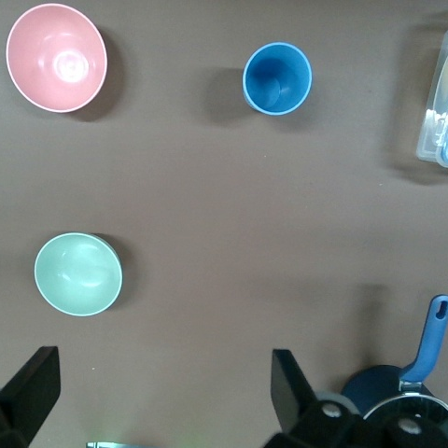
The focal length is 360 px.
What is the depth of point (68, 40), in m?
0.508
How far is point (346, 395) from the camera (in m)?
0.635
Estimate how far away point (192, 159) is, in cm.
55.9
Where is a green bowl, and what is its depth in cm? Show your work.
Position in the image: (77, 265)
Edges: (35, 274), (121, 274)
Span in the image = 121 − 35 = 86 px
Physical span ≈ 13.4 cm
Distance = focal length × physical span / span in the image = 360 × 13.4 / 86 = 56.1 cm
